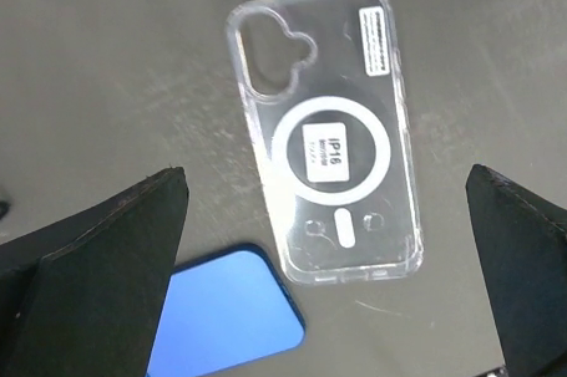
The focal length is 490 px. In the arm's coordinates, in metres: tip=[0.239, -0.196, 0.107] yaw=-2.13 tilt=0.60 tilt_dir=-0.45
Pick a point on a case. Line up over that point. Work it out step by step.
Case: at (330, 136)
Where the gripper would land: (341, 107)
Error right in the image ≈ -0.005 m
Error up in the image ≈ -0.015 m
Image right, in the arm's axes = (cos(yaw), sin(yaw)) = (cos(-2.13), sin(-2.13)) = (-0.531, -0.848)
Image up, in the arm's axes = (-sin(yaw), cos(yaw)) = (0.848, -0.531)
Move = error right · image right + error up · image up = -0.005 · (-0.531, -0.848) + (-0.015) · (0.848, -0.531) = (-0.010, 0.012) m
Target = tip + move = (0.239, -0.196) + (-0.010, 0.012) = (0.229, -0.184) m
Length of the move = √((-0.010)² + 0.012²) = 0.016 m
Lined up to begin with (within 0.02 m)? 0.016 < 0.02, so yes
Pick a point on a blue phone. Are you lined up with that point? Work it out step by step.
Blue phone: at (231, 315)
Where the gripper would land: (341, 107)
Error right in the image ≈ -0.063 m
Error up in the image ≈ -0.123 m
Image right, in the arm's axes = (cos(yaw), sin(yaw)) = (cos(-2.13), sin(-2.13)) = (-0.531, -0.848)
Image up, in the arm's axes = (-sin(yaw), cos(yaw)) = (0.848, -0.531)
Move = error right · image right + error up · image up = -0.063 · (-0.531, -0.848) + (-0.123) · (0.848, -0.531) = (-0.071, 0.119) m
Target = tip + move = (0.239, -0.196) + (-0.071, 0.119) = (0.168, -0.077) m
Length of the move = √((-0.071)² + 0.119²) = 0.139 m
Lined up (within 0.02 m)? 0.139 ≥ 0.02, so no
